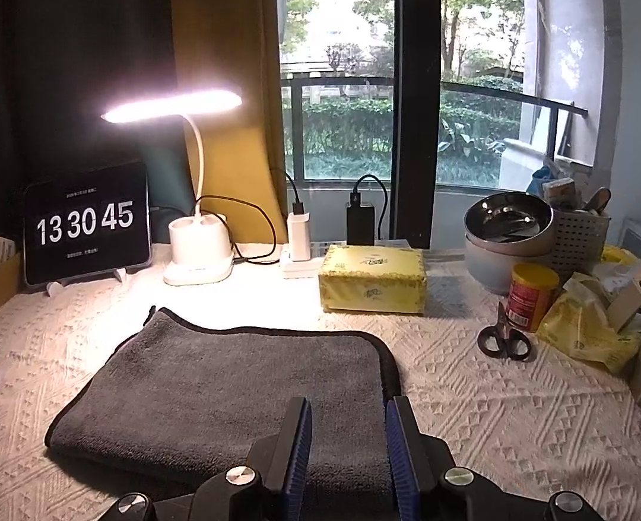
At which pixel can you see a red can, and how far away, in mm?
(531, 293), 344 mm

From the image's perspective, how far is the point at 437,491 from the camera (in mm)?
66

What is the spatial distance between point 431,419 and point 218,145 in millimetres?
441

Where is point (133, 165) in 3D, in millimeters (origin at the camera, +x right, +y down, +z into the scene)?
(-316, -168, 549)

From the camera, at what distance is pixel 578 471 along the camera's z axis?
7.33 inches

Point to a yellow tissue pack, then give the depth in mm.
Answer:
[374, 278], 397 mm

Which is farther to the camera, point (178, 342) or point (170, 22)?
point (170, 22)

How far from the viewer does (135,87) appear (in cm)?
47.1

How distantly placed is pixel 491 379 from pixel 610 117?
219.5 cm

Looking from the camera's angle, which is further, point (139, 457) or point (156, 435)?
point (156, 435)

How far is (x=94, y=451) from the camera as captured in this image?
212 mm

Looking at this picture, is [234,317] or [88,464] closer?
[88,464]

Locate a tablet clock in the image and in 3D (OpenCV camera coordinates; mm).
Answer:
(86, 232), at (-390, -60, 521)

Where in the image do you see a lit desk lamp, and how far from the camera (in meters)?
(200, 248), 0.529 meters

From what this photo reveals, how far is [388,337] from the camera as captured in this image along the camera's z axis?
14.55 inches

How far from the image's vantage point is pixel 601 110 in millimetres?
1535

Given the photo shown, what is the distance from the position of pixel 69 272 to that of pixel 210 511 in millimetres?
599

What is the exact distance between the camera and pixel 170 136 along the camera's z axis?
0.52 metres

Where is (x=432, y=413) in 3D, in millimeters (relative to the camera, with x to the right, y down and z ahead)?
(90, 122, 267)

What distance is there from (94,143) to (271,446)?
0.64 m

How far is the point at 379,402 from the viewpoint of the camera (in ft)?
0.89
